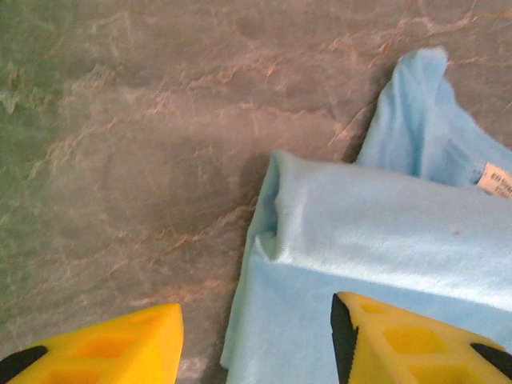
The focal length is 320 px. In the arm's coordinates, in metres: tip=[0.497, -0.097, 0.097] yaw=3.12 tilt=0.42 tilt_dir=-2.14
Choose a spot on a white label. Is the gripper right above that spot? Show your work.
White label: at (494, 182)
Where the gripper would land: (223, 242)
Gap right in the image ≈ 0.172 m
Gap up in the image ≈ 0.030 m
Image right, in the arm's axes = (cos(yaw), sin(yaw)) = (cos(3.12), sin(3.12)) = (-1.000, 0.022)
Image up, in the arm's axes = (-sin(yaw), cos(yaw)) = (-0.022, -1.000)
Move = gap right * image right + gap up * image up = 0.172 * (-1.000, 0.022) + 0.030 * (-0.022, -1.000) = (-0.173, -0.026) m
New position = tip + move = (0.497, -0.097) + (-0.173, -0.026) = (0.324, -0.123) m
Length of the move = sqrt((-0.173)^2 + (-0.026)^2) = 0.175 m
Lined up (within 0.02 m)? 0.175 >= 0.02, so no
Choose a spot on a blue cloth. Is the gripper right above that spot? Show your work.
Blue cloth: at (420, 246)
Where the gripper would land: (223, 242)
Gap right in the image ≈ 0.080 m
Gap up in the image ≈ 0.007 m
Image right, in the arm's axes = (cos(yaw), sin(yaw)) = (cos(3.12), sin(3.12)) = (-1.000, 0.022)
Image up, in the arm's axes = (-sin(yaw), cos(yaw)) = (-0.022, -1.000)
Move = gap right * image right + gap up * image up = 0.080 * (-1.000, 0.022) + 0.007 * (-0.022, -1.000) = (-0.080, -0.005) m
New position = tip + move = (0.497, -0.097) + (-0.080, -0.005) = (0.417, -0.102) m
Length of the move = sqrt((-0.080)^2 + (-0.005)^2) = 0.080 m
Lined up (within 0.02 m)? 0.080 >= 0.02, so no
